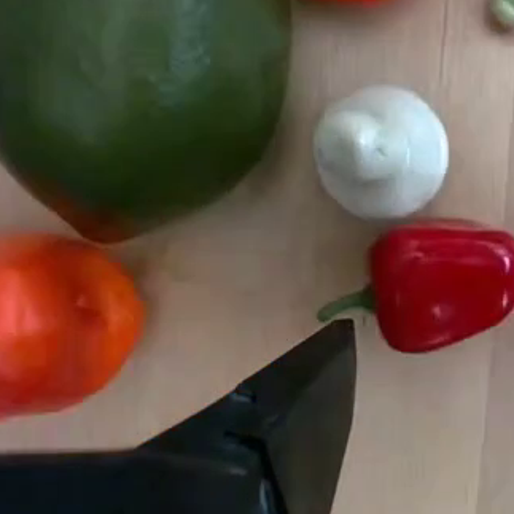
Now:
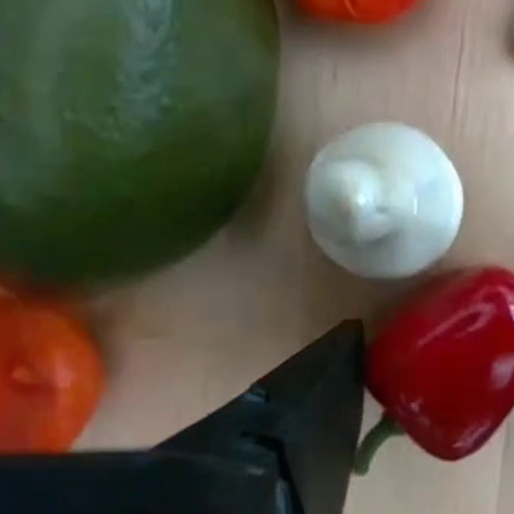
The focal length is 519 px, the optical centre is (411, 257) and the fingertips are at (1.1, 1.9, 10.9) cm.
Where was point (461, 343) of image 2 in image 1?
[448, 276]
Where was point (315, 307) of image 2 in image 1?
[322, 255]
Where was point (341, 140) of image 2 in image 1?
[345, 99]
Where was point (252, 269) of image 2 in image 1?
[268, 220]
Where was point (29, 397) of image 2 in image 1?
[87, 322]
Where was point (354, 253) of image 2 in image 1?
[356, 195]
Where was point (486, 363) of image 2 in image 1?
[470, 295]
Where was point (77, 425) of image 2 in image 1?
[122, 355]
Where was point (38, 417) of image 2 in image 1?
[94, 340]
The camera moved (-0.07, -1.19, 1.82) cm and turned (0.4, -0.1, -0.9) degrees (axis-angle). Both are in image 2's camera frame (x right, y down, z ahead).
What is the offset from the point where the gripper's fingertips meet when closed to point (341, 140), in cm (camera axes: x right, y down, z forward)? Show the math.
In image 1: (345, 99)
Lens distortion: small
With the camera's turn undone = (345, 99) rotated by (-0.4, 0.1, 0.9) degrees = (349, 102)
Shift in y = 102 - 140 = -38 px
Pixels from centre = 102 - 257 = -155 px
Depth = (focal length * move down - pixels from centre * move ahead) / shift = (519 * (-1.19) - (-155) * 1.82) / (-38) = (-617.61 - (-282.1)) / (-38) = -335.51 / (-38) = 8.8 cm
Right of the camera = (x - centre x) * depth / focal length = (341 - 411) * 8.8 / 519 = -1.2 cm
Down from the camera = (y - centre y) * depth / focal length = (140 - 257) * 8.8 / 519 = -2.0 cm
From the fingertips = (right, down, depth) - fingertips = (-1.2, -2.0, 8.8) - (1.1, 1.9, 10.9) = (-2.3, -3.9, -2.1) cm
Would closing now pinch that exact spot? no
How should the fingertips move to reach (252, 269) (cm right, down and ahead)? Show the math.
In image 1: (268, 220)
Lens distortion: small
With the camera's turn undone = (268, 220) rotated by (-0.4, 0.1, 0.9) degrees = (270, 221)
Shift in y = 221 - 269 = -48 px
Pixels from centre = 221 - 257 = -36 px
Depth = (focal length * move down - pixels from centre * move ahead) / shift = (519 * (-1.19) - (-36) * 1.82) / (-48) = (-617.61 - (-65.52)) / (-48) = -552.09 / (-48) = 11.5 cm
Right of the camera = (x - centre x) * depth / focal length = (252 - 411) * 11.5 / 519 = -3.5 cm
Down from the camera = (y - centre y) * depth / focal length = (269 - 257) * 11.5 / 519 = 0.3 cm
From the fingertips = (right, down, depth) - fingertips = (-3.5, 0.3, 11.5) - (1.1, 1.9, 10.9) = (-4.6, -1.6, 0.6) cm
Would closing now pinch that exact spot? maybe
